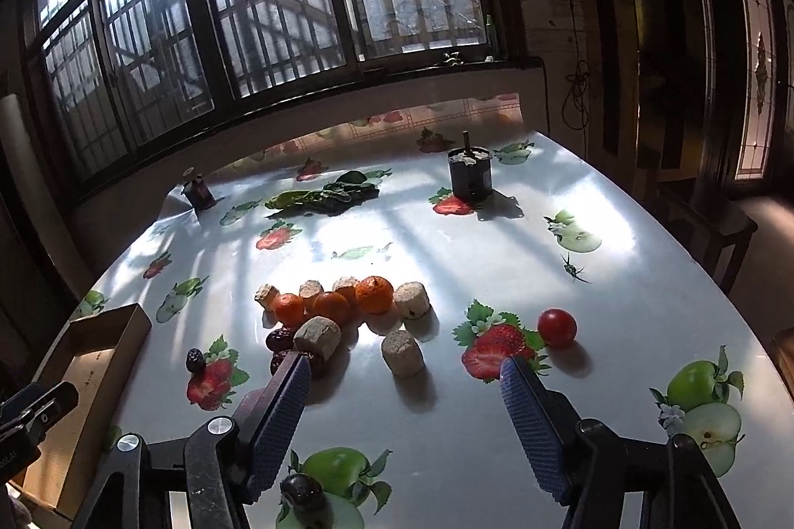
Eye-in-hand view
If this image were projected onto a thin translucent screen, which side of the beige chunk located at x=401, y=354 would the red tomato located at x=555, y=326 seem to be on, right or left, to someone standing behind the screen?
left
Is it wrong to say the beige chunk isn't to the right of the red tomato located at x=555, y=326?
no
